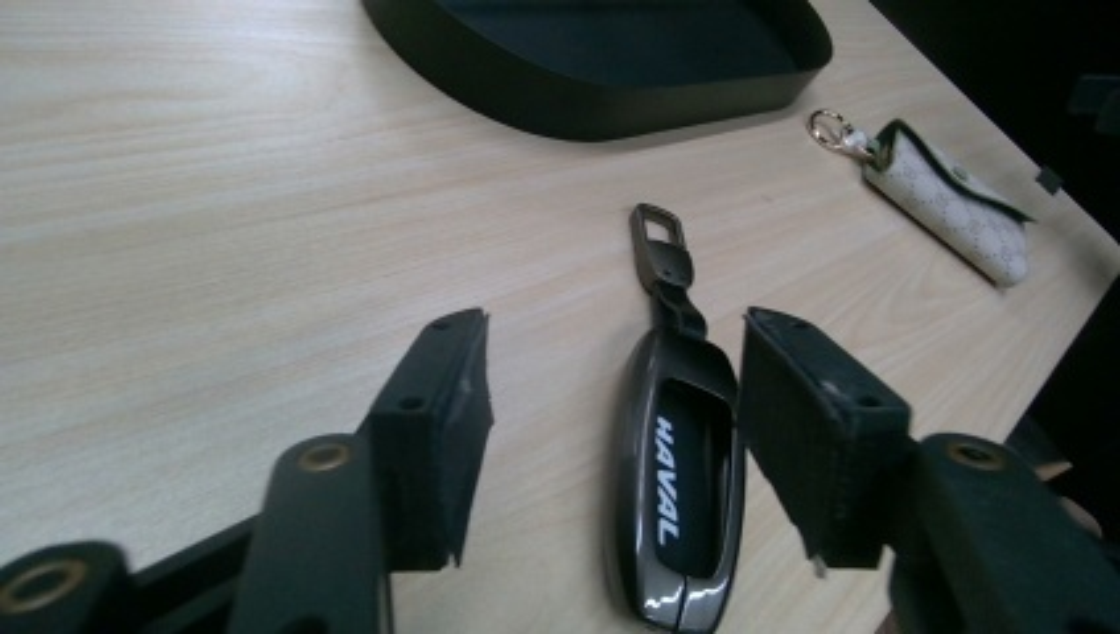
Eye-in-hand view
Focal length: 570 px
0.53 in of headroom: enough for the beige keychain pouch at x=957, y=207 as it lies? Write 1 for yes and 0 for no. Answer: 0
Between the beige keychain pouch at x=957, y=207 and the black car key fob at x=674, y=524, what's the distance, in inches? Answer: 11.2
